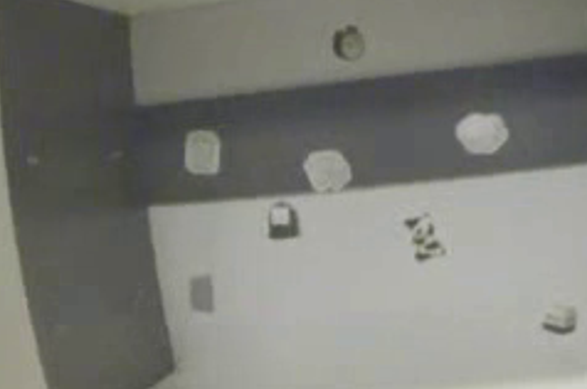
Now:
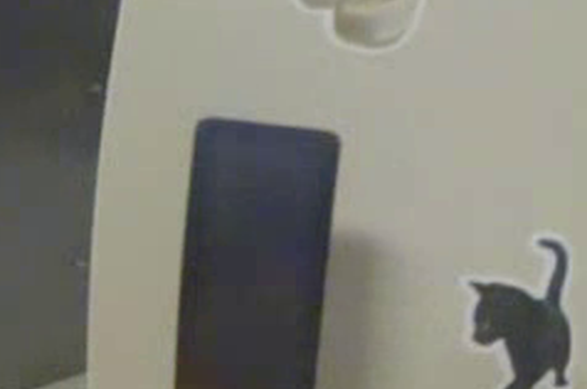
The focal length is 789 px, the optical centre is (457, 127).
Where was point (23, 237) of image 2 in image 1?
[102, 277]
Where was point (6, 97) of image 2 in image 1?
[67, 172]
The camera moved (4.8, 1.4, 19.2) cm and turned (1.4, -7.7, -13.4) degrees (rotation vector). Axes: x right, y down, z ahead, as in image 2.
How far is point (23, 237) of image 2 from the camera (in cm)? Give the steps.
Match in image 1: (102, 277)
Lens distortion: too large to triangulate
Depth by eye ≈ 49.8 cm
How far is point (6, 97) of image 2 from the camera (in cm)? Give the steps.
Match in image 1: (67, 172)
Lens distortion: too large to triangulate
Depth by eye ≈ 46.3 cm
